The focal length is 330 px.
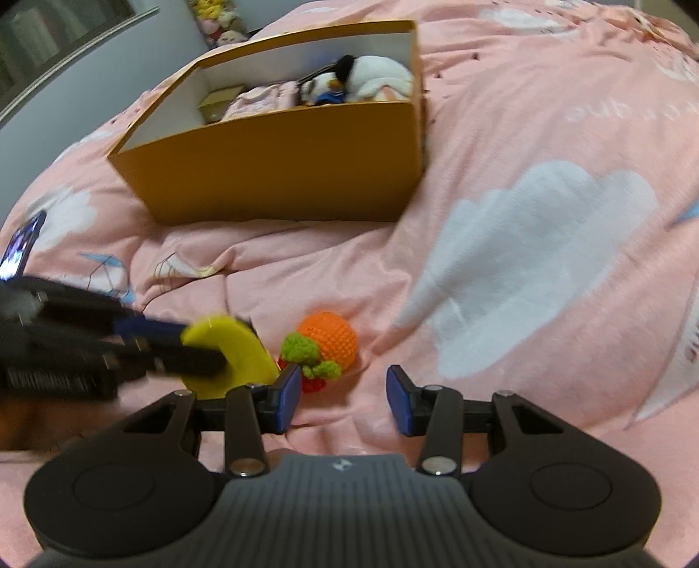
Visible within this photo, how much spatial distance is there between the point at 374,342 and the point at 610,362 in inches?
6.07

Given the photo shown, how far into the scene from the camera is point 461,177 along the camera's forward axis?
0.661 ft

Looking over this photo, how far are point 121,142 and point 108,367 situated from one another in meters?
0.28

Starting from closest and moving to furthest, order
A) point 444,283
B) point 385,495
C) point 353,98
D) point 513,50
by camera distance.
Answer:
1. point 385,495
2. point 444,283
3. point 353,98
4. point 513,50

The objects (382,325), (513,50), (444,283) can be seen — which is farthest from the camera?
(513,50)

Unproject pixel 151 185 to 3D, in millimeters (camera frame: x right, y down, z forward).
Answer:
(-197, -113, 278)

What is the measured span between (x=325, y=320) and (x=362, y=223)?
0.11m

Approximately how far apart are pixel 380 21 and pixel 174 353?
381 mm

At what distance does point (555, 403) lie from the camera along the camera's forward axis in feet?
0.34

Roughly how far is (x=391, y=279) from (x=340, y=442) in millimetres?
118

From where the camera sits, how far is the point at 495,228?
16.1 cm

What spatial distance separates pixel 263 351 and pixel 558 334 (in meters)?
0.16

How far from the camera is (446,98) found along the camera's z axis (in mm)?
334

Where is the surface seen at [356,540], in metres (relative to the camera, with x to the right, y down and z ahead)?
(0.002, 0.036, 0.039)

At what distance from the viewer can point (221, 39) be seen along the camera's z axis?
1.48 metres

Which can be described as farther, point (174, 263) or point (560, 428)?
point (174, 263)

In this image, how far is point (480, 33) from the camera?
0.39m

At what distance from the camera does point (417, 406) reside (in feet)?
0.32

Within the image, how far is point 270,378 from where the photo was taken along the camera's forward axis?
198mm

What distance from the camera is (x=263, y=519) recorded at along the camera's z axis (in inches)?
1.70

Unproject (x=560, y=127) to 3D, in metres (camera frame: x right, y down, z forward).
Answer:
(0.133, -0.104, 0.150)

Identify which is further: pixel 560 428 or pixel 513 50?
pixel 513 50
